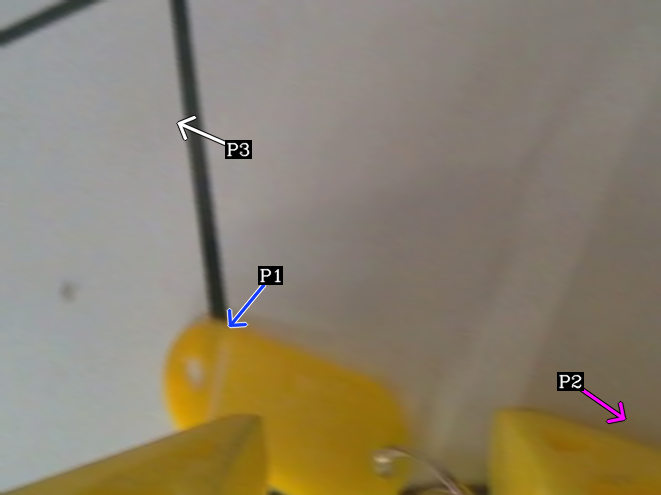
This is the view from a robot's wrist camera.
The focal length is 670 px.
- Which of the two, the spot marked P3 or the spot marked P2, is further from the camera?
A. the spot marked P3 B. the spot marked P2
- A
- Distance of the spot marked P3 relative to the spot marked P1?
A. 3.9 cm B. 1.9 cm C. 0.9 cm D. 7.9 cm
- A
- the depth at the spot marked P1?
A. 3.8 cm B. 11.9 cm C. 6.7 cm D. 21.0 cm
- B
